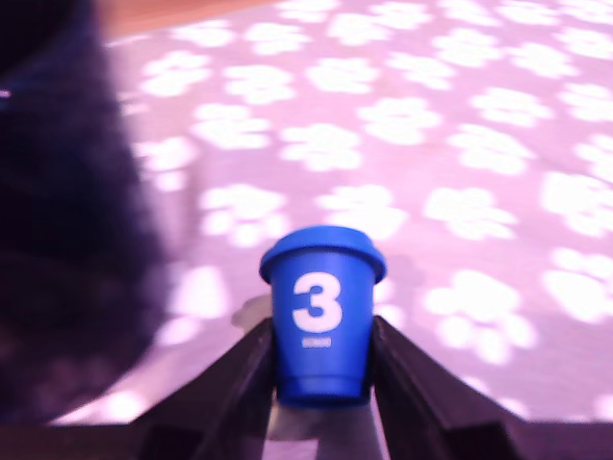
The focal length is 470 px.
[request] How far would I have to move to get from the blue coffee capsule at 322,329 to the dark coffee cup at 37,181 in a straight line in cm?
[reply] approximately 6.7 centimetres
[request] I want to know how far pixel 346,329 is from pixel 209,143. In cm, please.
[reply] approximately 12.0 centimetres
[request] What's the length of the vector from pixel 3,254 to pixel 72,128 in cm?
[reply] approximately 2.5 centimetres
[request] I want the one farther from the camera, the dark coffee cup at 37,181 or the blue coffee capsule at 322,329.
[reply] the blue coffee capsule
